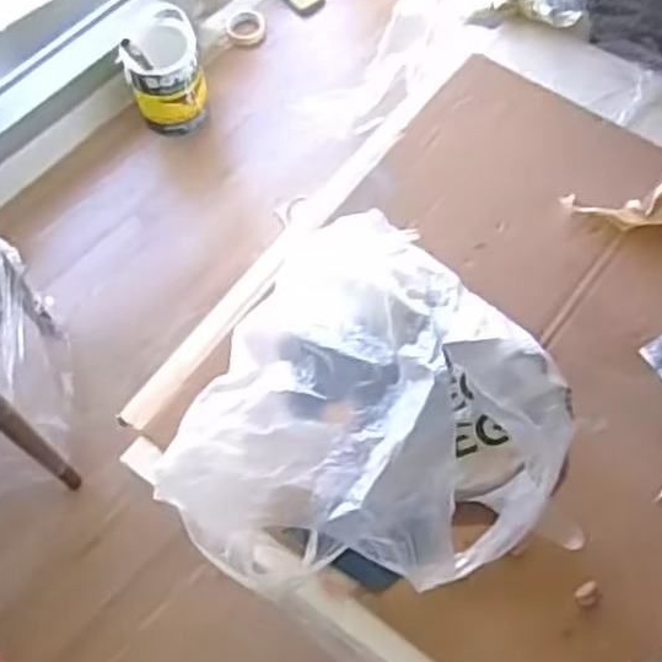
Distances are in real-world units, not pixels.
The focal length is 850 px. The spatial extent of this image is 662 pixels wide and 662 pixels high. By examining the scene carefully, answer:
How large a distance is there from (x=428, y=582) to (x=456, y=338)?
218 millimetres

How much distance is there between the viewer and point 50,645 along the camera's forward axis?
58.84 inches

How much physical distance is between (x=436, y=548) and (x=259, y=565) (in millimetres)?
168

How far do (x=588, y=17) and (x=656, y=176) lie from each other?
24.5 cm

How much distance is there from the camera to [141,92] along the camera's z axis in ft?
6.19

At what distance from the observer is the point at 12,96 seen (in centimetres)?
193.6

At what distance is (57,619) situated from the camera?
151.7 cm

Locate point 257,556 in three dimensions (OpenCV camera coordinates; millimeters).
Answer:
(-68, 209, 775)

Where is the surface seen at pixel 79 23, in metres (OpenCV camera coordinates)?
(-0.585, -0.711, 2.010)

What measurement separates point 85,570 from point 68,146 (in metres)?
0.99

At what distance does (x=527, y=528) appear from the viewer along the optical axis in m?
0.74

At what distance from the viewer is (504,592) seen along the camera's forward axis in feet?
2.61

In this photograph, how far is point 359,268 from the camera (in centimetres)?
82.6

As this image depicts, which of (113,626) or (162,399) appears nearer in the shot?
(162,399)

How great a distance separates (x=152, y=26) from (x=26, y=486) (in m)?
1.01

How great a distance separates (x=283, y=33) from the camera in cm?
215.7

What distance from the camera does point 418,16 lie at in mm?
1123

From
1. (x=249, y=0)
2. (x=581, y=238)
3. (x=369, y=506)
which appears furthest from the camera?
(x=249, y=0)

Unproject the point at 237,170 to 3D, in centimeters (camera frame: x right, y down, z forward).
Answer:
(-22.1, -37.9, 203.0)

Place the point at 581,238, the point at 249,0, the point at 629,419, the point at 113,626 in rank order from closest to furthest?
the point at 629,419 < the point at 581,238 < the point at 113,626 < the point at 249,0

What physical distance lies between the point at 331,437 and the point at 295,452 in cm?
3.6

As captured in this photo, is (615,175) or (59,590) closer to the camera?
(615,175)
